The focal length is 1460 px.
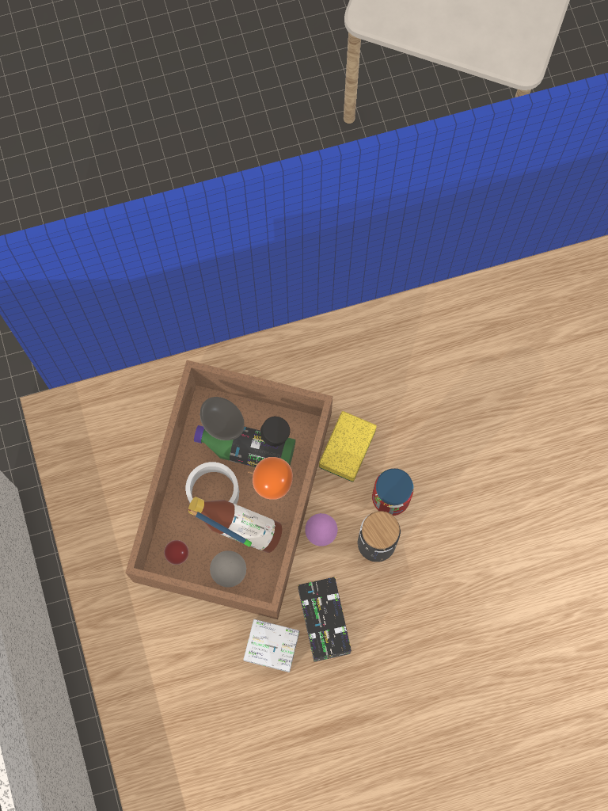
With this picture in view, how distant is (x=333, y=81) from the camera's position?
3.548 meters

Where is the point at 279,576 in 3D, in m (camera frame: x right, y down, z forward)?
(-0.040, 0.285, 2.428)

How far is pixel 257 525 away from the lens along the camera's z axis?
8.179 ft

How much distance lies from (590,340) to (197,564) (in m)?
0.815

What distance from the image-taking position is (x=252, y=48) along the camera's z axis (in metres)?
3.570

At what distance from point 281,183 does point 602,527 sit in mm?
826

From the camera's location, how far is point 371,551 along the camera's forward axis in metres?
2.451

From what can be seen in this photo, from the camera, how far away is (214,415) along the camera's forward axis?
8.350ft

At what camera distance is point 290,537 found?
8.019ft

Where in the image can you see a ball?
(321, 529)

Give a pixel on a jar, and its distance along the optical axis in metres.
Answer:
(378, 536), 2.415 metres

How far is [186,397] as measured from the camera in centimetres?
255.1

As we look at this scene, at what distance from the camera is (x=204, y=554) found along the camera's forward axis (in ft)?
8.381

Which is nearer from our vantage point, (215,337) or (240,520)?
(240,520)

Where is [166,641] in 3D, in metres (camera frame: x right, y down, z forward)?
(-0.237, 0.406, 2.521)

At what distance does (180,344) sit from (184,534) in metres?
0.805

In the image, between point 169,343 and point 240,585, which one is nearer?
point 240,585

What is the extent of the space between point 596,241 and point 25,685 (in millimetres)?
1331

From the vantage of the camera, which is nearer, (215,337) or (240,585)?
(240,585)
